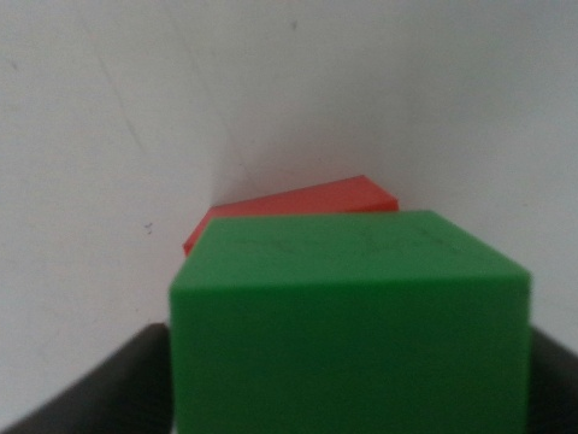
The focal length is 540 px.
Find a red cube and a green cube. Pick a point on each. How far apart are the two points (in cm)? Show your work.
Red cube: at (289, 201), depth ≈ 16.5 cm
Green cube: at (349, 326), depth ≈ 9.2 cm
Difference in the image plane ≈ 2.7 cm
Depth difference = 16.5 − 9.2 = 7.3 cm
Total distance = √(difference in the image plane² + depth difference²) = √(2.7² + 7.3²) = 7.8 cm
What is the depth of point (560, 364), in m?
0.09
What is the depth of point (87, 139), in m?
0.17
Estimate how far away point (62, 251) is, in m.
0.17
